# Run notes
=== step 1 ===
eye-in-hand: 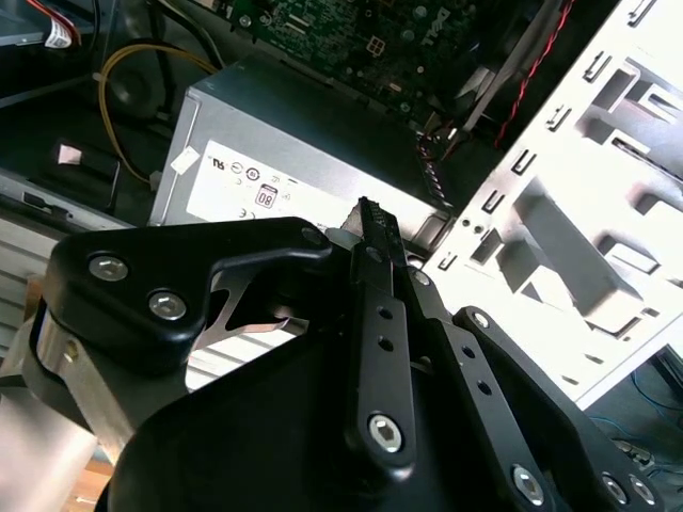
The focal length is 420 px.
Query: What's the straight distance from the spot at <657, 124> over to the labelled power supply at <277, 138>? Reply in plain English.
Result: The real-world distance between the spot at <657, 124> and the labelled power supply at <277, 138> is approximately 31.5 cm.
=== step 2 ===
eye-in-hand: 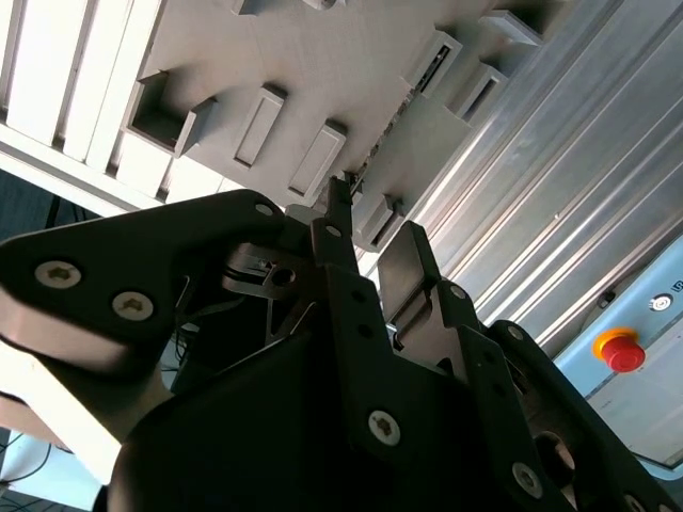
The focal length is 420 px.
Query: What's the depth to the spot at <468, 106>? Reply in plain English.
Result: Measured from the camera, the spot at <468, 106> is 26.4 cm away.
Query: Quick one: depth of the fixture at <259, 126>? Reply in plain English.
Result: The fixture at <259, 126> has a depth from the camera of 28.4 cm.
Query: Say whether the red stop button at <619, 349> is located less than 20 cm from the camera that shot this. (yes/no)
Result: No.
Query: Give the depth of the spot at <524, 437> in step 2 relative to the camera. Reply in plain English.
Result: Measured from the camera, the spot at <524, 437> in step 2 is 8.0 cm away.
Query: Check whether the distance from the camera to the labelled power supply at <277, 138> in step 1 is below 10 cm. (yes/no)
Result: No.
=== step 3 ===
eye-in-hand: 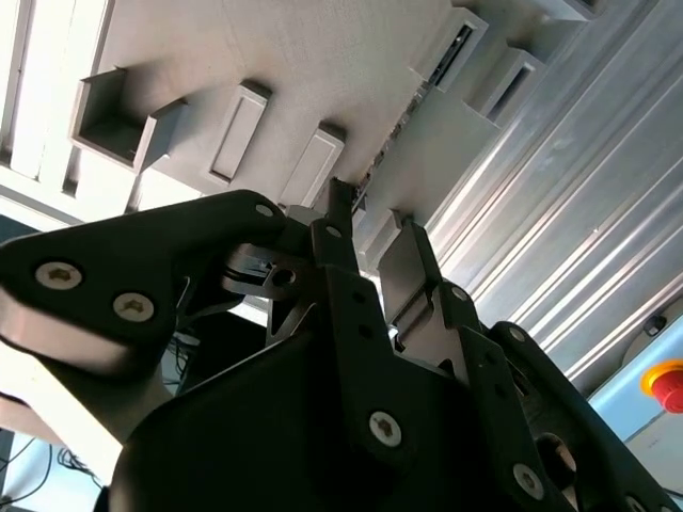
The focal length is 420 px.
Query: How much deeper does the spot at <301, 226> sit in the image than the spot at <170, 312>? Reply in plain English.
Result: With the spot at <170, 312> set to zero depth, the spot at <301, 226> sits at 4.8 cm.
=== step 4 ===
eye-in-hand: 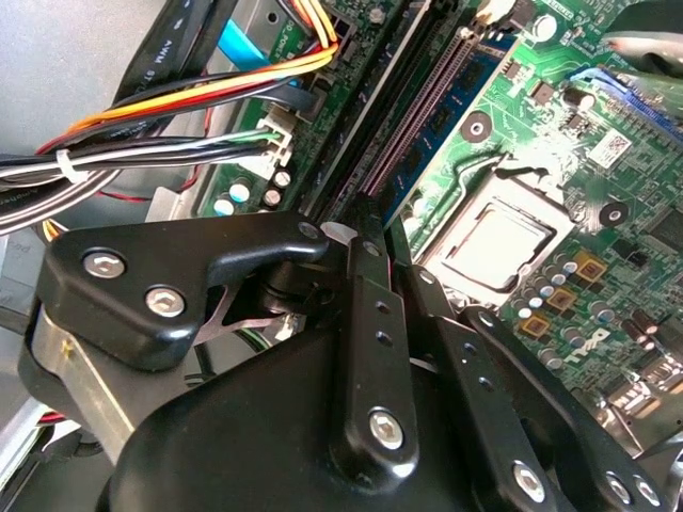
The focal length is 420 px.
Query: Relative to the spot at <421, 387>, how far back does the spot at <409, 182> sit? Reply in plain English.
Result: The camera's distance to the spot at <409, 182> is greater than its distance to the spot at <421, 387> by 6.2 cm.
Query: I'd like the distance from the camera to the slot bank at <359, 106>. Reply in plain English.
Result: The camera's distance to the slot bank at <359, 106> comes out to 14.3 cm.
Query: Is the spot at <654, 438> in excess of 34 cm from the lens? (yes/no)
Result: No.
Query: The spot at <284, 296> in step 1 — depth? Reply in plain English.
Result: The range from the camera to the spot at <284, 296> in step 1 is 11.2 cm.
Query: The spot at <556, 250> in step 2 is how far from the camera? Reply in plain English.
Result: The image puts the spot at <556, 250> in step 2 at a depth of 34.8 cm.
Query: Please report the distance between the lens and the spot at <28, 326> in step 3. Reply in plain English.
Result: The camera is separated from the spot at <28, 326> in step 3 by 6.4 cm.
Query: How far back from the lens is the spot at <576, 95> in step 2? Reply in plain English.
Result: Relative to the camera, the spot at <576, 95> in step 2 sits at a depth of 28.6 cm.
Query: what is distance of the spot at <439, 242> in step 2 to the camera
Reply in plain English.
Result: The depth of the spot at <439, 242> in step 2 is 34.6 cm.
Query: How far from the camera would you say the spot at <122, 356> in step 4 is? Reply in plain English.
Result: The range from the camera to the spot at <122, 356> in step 4 is 7.0 cm.
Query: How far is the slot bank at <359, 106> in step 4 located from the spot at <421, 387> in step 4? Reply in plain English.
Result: The direct distance between the slot bank at <359, 106> in step 4 and the spot at <421, 387> in step 4 works out to 9.5 cm.
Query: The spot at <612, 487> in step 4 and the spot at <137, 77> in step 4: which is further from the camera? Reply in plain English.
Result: Between the spot at <137, 77> in step 4 and the spot at <612, 487> in step 4, the one that lies farther from the camera is the spot at <137, 77> in step 4.
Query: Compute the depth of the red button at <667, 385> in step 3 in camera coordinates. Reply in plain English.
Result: The camera sees the red button at <667, 385> in step 3 at a depth of 28.8 cm.
